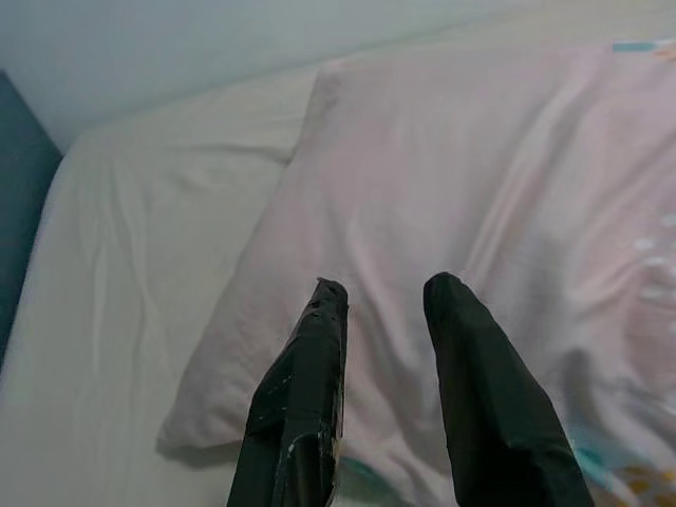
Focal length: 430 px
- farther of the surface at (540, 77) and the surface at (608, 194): surface at (540, 77)
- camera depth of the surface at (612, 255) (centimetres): 17.8
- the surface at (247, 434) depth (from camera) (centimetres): 6.5
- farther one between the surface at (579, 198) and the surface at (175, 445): surface at (175, 445)
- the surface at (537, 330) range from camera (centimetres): 18.1
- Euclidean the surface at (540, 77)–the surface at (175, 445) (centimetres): 32.1
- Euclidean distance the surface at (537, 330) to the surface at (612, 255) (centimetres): 4.4
